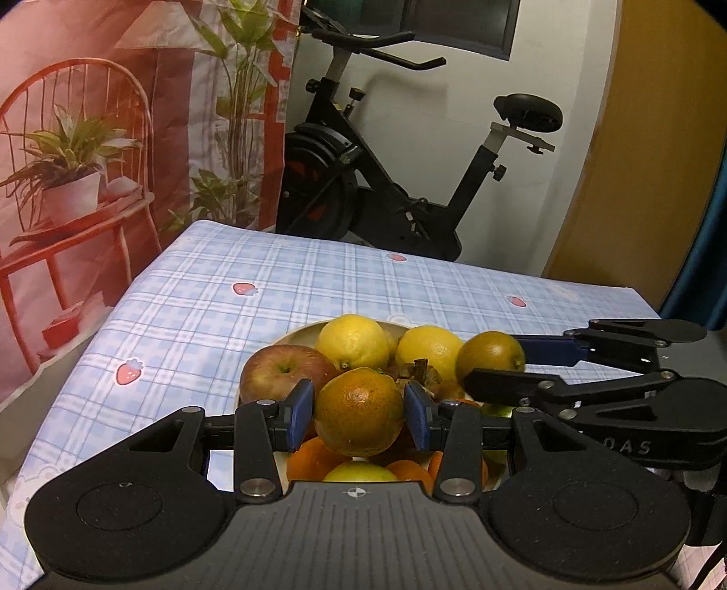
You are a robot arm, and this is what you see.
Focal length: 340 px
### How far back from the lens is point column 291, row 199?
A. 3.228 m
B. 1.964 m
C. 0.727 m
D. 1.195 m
D. 1.195 m

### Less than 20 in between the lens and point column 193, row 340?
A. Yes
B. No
A. Yes

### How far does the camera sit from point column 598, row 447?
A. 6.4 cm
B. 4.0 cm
A. 6.4 cm

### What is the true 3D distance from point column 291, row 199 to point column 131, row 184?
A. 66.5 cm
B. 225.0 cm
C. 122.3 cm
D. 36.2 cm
A. 66.5 cm

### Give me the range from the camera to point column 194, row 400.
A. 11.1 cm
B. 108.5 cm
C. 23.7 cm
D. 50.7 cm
C. 23.7 cm

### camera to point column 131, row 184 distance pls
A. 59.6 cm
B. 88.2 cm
A. 59.6 cm

